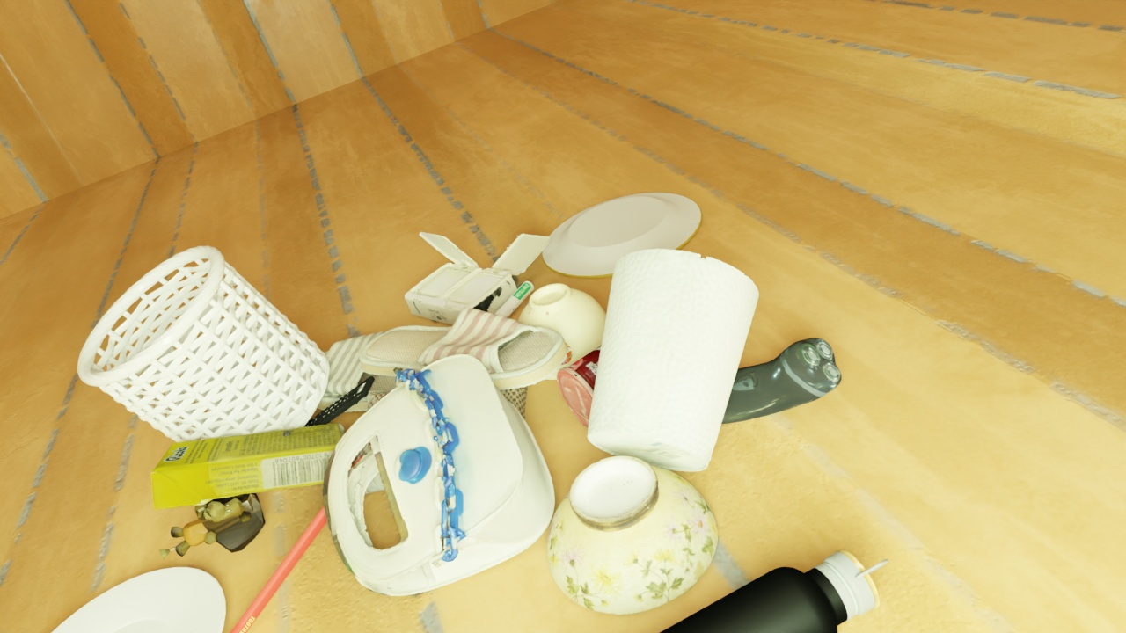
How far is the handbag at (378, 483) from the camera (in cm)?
83.4
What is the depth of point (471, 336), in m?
0.835
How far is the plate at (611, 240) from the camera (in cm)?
112.5
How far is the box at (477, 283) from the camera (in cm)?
109.3
